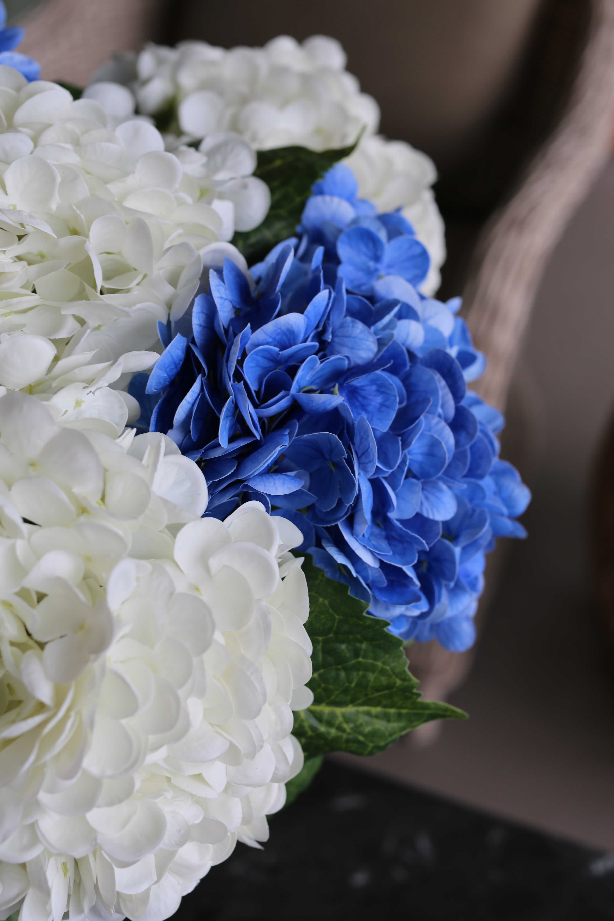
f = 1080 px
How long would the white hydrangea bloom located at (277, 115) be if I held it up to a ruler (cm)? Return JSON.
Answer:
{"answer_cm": 16.0}
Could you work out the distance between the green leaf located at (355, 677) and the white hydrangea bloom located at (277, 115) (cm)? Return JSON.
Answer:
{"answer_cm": 24.9}
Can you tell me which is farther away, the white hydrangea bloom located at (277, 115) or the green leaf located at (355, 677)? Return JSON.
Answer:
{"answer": "white hydrangea bloom"}
